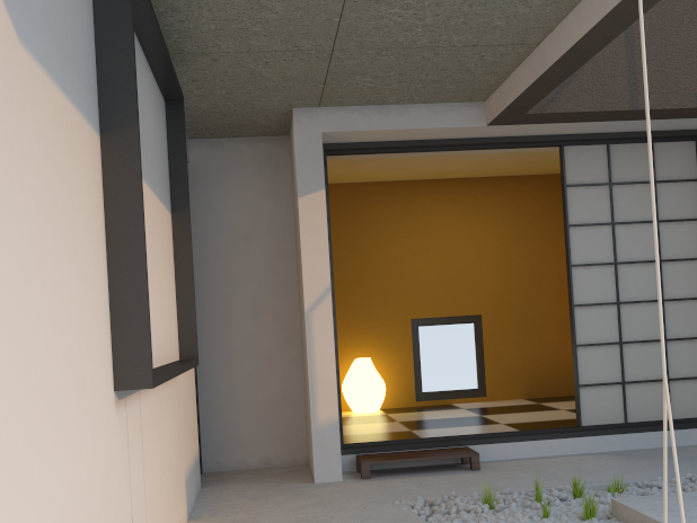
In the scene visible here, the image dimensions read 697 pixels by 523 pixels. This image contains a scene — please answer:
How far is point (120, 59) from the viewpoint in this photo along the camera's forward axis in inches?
112

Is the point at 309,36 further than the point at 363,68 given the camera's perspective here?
No

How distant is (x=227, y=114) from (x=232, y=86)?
0.67m

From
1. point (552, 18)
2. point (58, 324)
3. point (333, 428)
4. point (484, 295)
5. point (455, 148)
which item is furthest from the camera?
point (484, 295)

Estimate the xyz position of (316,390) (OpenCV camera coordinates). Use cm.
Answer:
(-19, 75, 576)

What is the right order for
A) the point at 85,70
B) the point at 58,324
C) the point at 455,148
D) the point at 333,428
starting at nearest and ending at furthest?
the point at 58,324, the point at 85,70, the point at 333,428, the point at 455,148

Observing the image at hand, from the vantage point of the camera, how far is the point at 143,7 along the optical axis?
3.40 meters

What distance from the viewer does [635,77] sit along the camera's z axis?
5728 millimetres

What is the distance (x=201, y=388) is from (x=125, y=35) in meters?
3.96

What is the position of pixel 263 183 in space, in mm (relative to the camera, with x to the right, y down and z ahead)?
(-562, -516, 6640)

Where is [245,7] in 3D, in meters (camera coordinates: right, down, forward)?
(-0.41, -1.01, 4.02)

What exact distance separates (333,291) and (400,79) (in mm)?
1531

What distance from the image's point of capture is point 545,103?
18.6 ft

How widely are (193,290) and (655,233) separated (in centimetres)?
294

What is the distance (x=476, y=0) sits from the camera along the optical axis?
408 centimetres

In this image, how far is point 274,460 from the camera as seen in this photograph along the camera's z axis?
652cm

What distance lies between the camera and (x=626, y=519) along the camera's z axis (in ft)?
13.7

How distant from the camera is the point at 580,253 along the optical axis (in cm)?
643

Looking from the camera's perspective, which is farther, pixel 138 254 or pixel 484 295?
pixel 484 295

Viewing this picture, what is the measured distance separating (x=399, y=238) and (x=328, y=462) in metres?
3.65

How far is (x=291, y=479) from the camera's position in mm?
5922

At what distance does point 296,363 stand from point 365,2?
309cm

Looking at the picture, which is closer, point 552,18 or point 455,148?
point 552,18
